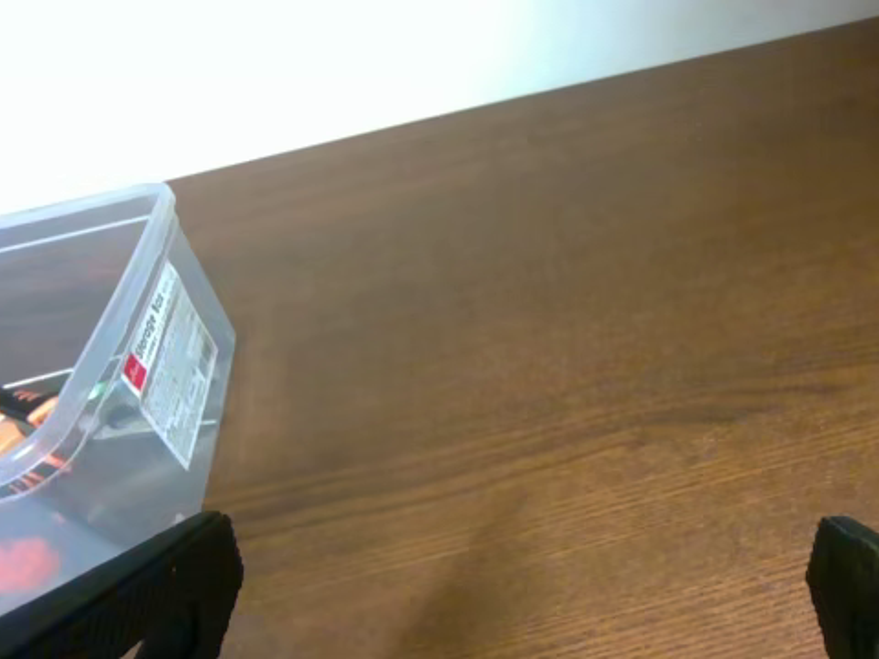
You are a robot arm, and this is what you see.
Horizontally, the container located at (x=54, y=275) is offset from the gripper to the left.
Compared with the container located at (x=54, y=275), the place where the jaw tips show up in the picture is lower.
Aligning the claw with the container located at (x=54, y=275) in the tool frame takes 26.9 centimeters to the left and 4.1 centimeters down.
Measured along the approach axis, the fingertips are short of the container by 24.5 centimeters.
